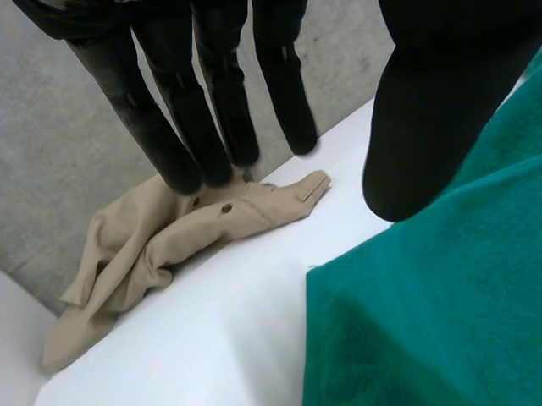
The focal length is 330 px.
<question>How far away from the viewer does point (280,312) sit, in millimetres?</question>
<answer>353</answer>
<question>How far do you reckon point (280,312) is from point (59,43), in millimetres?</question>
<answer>526</answer>
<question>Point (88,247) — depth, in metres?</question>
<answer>0.480</answer>
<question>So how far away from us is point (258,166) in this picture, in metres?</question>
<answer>0.676</answer>
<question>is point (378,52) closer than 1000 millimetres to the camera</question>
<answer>yes</answer>
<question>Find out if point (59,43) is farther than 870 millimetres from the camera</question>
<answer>no</answer>
